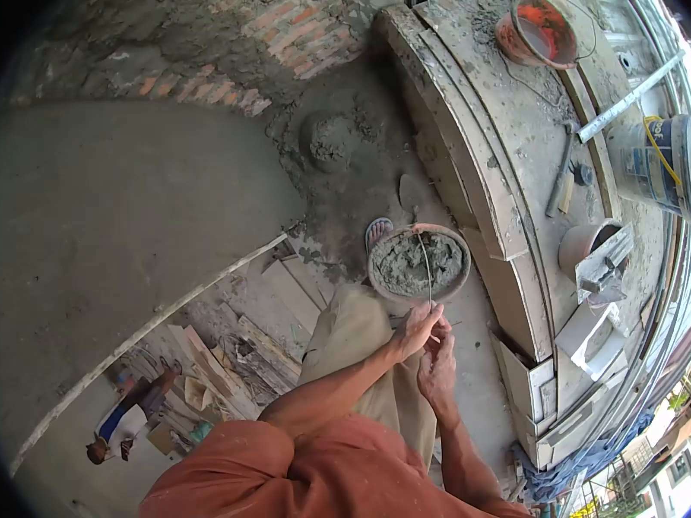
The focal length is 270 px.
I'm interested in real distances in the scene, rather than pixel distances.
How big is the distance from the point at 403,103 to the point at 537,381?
1193 millimetres

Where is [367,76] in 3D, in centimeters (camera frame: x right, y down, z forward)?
(7.6, -72.4, 86.8)

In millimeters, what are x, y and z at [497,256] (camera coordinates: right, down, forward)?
(439, -11, 683)

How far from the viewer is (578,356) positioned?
0.554 metres

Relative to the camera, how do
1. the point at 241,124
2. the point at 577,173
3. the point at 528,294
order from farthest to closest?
the point at 241,124, the point at 528,294, the point at 577,173

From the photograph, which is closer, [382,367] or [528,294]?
[382,367]

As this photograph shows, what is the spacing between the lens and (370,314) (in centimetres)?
65.5

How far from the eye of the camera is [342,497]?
0.547ft

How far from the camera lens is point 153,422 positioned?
91.02 inches

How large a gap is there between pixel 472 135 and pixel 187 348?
197.9 centimetres

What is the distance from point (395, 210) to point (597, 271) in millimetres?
758

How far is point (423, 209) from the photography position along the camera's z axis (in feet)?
3.291

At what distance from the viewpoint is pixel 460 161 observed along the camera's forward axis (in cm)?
64.0

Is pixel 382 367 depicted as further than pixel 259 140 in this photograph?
No

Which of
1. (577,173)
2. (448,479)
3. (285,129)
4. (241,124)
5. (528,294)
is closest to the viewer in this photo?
(448,479)

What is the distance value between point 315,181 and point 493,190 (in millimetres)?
692

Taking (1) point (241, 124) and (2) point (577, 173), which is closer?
(2) point (577, 173)

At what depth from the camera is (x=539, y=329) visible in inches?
27.37

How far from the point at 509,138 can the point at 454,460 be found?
737mm

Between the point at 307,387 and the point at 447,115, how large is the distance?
2.263 ft

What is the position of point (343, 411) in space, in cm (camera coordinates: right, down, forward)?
(-0.5, 25.6, 39.5)

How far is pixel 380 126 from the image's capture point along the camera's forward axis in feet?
3.039

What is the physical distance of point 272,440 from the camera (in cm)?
24.6
